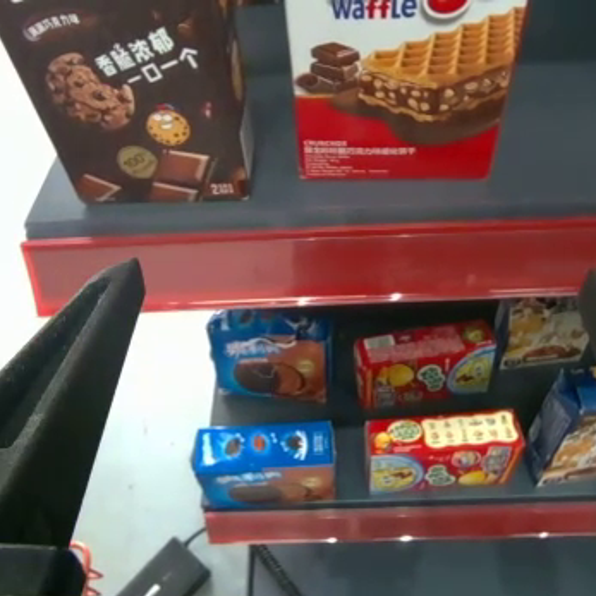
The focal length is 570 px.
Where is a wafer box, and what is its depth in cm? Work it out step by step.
Pixel: (402, 78)
Endpoints: (294, 89), (507, 89)
Size in pixels = 507 - 294 = 213 px
Physical size ~ 8.8 cm
Distance = focal length * physical size / size in pixels = 570 * 8.8 / 213 = 23.5 cm
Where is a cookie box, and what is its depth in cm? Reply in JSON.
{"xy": [127, 86], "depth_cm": 21.8}
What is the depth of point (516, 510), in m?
0.566
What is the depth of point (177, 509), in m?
1.001
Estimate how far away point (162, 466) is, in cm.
104.9
